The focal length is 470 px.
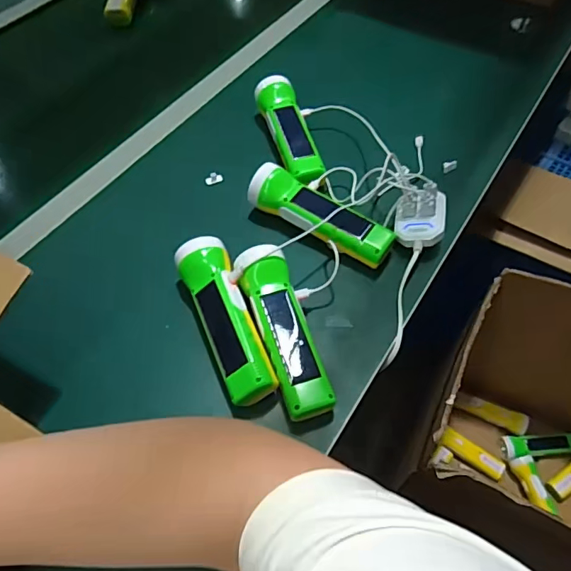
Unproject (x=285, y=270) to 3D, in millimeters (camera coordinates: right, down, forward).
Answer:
(0, -14, 466)

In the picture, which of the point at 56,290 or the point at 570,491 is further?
the point at 570,491

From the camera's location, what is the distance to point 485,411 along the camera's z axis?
111.2 centimetres

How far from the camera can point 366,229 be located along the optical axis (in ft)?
1.640

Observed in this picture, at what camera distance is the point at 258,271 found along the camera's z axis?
1.524 ft

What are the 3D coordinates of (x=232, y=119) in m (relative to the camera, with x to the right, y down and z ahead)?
(-0.075, -0.232, 0.653)

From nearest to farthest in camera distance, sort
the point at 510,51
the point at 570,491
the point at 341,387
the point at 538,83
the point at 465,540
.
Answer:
the point at 465,540 → the point at 341,387 → the point at 538,83 → the point at 510,51 → the point at 570,491

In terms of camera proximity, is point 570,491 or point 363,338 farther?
point 570,491

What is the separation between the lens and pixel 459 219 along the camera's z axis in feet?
1.822

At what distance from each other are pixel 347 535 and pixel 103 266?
1.373 ft

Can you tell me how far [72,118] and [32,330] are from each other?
0.424 meters

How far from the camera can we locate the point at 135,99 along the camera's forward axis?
0.787 metres

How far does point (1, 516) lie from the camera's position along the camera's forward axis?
9.67 inches

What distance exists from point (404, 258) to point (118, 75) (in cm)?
59.4

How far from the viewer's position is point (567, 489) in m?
1.031

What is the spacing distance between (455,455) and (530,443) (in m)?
0.190

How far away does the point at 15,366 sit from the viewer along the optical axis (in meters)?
0.444

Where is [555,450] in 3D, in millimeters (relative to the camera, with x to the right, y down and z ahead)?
(612, 376, 1063)

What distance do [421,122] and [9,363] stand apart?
0.666m

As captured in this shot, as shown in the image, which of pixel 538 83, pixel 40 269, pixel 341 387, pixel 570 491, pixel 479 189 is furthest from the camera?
pixel 570 491

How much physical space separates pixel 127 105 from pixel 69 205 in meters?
0.297

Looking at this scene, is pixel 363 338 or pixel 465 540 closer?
pixel 465 540

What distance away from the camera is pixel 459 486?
75.2cm
